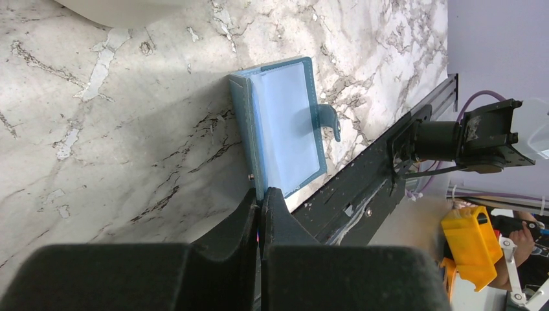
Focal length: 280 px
* **point column 101, row 46 camera range (centimetres):** 12.6
* **sensor-to-point column 227, row 28 distance (centimetres):** 17.6
* **farther from camera (point column 399, row 39 vs point column 147, row 45):** point column 399, row 39
